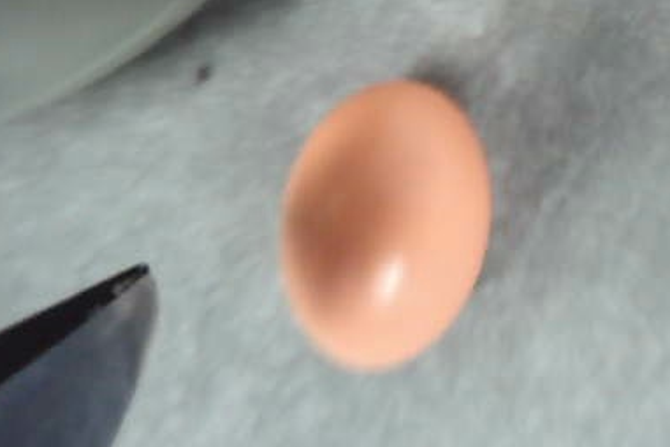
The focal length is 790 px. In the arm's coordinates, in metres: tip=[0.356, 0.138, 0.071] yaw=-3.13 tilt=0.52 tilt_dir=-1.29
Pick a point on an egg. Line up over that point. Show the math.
Egg: pixel (387, 222)
Going straight down, the gripper lands at: (462, 279)
Offset right in the image ≈ -0.014 m
Offset up in the image ≈ 0.011 m
Image right, in the arm's axes = (cos(yaw), sin(yaw)) = (cos(-3.13), sin(-3.13)) = (-1.000, -0.012)
Image up, in the arm's axes = (-sin(yaw), cos(yaw)) = (0.012, -1.000)
Move = offset right × image right + offset up × image up = -0.014 × (-1.000, -0.012) + 0.011 × (0.012, -1.000) = (0.014, -0.011) m
Goal = tip + move = (0.356, 0.138) + (0.014, -0.011) = (0.370, 0.127) m
Distance to move = √(0.014² + (-0.011)²) = 0.018 m
Lined up before the move (within 0.02 m)? 0.018 < 0.02, so yes
